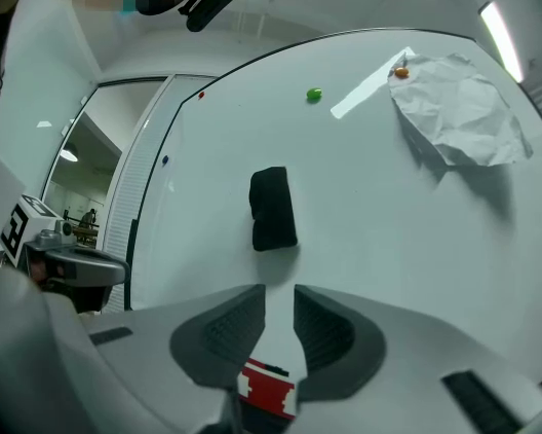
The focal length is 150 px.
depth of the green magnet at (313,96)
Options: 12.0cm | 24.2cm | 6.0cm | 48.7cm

24.2cm

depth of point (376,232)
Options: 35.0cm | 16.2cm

16.2cm

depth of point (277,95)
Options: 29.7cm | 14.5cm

29.7cm

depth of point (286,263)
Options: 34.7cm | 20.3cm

20.3cm

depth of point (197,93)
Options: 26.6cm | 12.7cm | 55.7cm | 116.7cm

55.7cm

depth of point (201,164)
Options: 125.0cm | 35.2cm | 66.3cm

35.2cm

